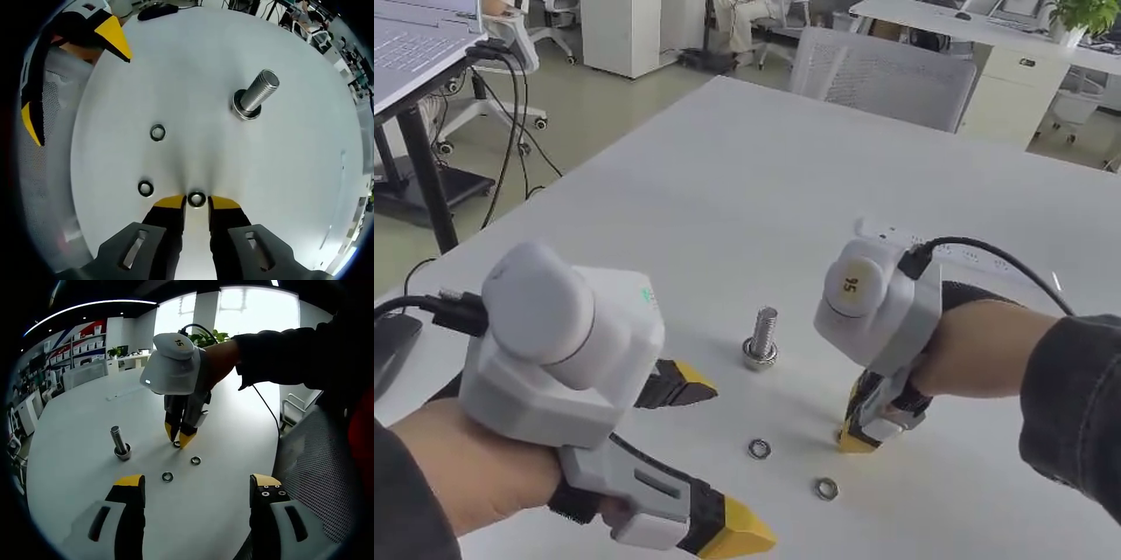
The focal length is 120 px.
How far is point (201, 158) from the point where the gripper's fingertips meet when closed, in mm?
46

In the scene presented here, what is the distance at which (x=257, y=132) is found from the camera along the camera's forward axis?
0.130 m

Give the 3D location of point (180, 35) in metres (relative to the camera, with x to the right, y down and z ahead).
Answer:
(-0.019, -0.188, 0.159)

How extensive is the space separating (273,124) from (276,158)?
0.043 m

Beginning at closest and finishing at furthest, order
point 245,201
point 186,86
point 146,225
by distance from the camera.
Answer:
point 146,225 → point 245,201 → point 186,86

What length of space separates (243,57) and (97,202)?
30.4cm

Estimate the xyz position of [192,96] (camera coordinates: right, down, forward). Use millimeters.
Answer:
(2, -53, 137)

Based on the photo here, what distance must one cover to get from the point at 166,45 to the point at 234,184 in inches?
8.72

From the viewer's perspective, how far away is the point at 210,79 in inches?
5.55

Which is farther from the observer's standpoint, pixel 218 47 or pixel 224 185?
pixel 218 47

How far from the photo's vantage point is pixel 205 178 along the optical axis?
0.122m

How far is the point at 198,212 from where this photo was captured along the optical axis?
0.116 m

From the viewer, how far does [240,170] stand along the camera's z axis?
0.404 ft

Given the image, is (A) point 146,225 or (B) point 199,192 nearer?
(A) point 146,225

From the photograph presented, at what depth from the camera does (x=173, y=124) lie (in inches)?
5.19

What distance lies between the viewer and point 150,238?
0.050 m

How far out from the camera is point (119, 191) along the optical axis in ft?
0.396

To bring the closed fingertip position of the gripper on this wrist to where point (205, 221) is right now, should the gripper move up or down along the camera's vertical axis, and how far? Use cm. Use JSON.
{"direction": "down", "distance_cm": 2.5}

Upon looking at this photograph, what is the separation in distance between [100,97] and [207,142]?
0.552 ft

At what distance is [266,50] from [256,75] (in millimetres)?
100

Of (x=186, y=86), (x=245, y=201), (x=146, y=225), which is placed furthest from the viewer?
(x=186, y=86)

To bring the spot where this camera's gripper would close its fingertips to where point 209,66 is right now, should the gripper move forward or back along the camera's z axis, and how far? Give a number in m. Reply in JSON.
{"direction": "forward", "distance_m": 0.019}

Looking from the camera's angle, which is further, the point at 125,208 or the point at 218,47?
the point at 218,47

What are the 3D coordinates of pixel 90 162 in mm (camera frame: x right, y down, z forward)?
(-136, 28, 126)

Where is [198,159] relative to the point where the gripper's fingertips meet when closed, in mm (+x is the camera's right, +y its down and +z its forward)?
(4, -44, 0)

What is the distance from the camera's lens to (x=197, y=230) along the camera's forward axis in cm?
11.3

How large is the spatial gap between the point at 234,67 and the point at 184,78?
73 mm
